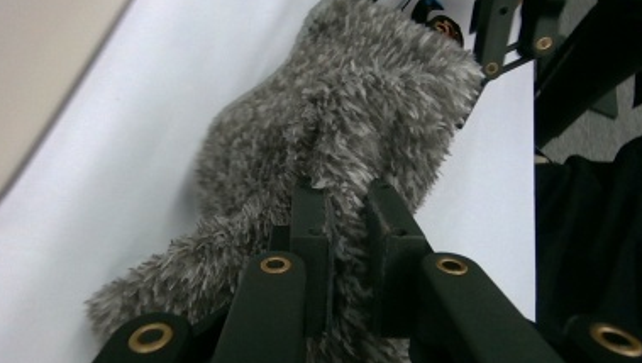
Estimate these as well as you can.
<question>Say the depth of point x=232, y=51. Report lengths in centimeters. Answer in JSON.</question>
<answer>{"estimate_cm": 22.9}</answer>
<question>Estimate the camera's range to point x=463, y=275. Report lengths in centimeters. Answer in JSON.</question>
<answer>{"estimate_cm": 6.9}</answer>
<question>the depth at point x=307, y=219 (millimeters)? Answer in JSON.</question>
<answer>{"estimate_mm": 82}</answer>
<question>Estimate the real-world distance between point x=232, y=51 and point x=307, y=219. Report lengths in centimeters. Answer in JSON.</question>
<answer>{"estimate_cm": 18.0}</answer>
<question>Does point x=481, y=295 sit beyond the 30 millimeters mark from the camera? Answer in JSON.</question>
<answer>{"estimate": true}</answer>
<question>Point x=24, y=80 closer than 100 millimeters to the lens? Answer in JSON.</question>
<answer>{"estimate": false}</answer>
